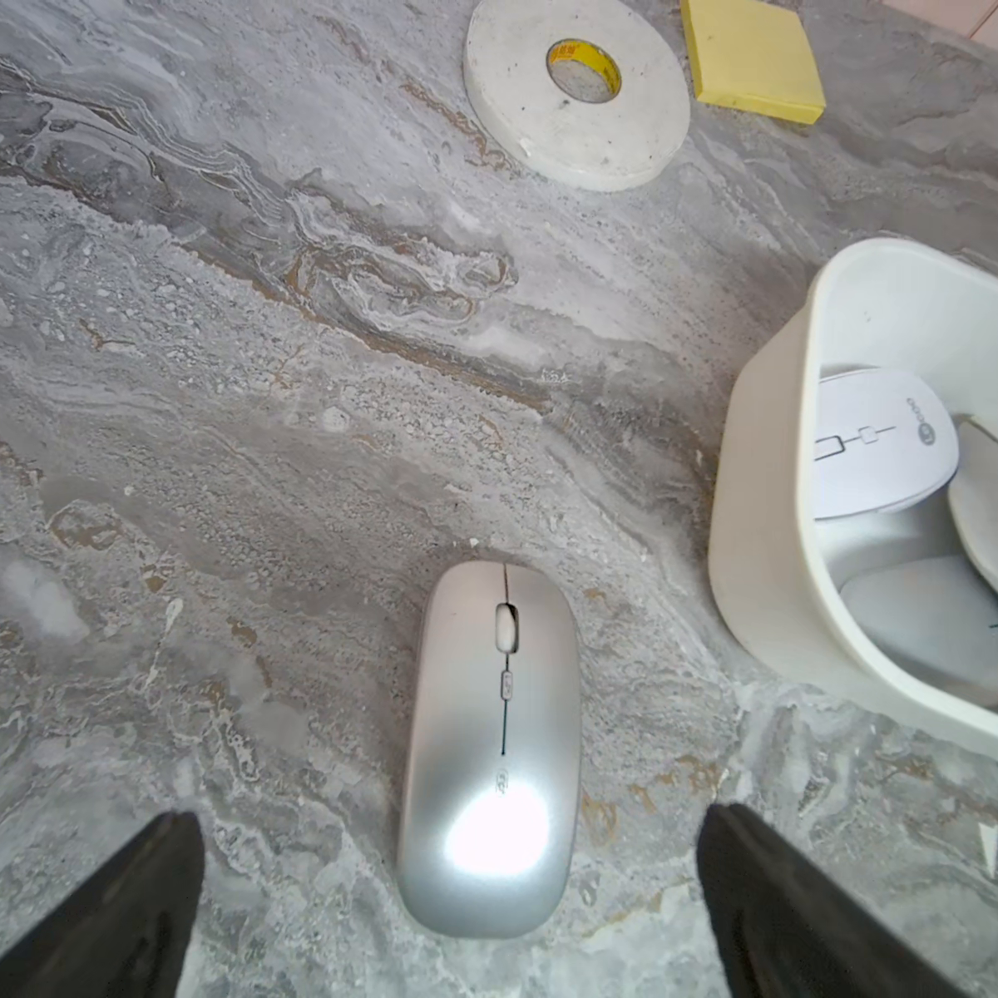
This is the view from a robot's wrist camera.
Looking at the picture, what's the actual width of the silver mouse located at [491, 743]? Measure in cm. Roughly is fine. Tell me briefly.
My estimate is 5cm.
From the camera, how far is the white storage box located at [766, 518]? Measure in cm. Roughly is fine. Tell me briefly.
Roughly 19cm.
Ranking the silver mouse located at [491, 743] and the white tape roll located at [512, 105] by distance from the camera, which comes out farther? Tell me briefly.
My answer is the white tape roll.
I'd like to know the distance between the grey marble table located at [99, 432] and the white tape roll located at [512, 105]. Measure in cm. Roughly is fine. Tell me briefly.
They're about 23cm apart.
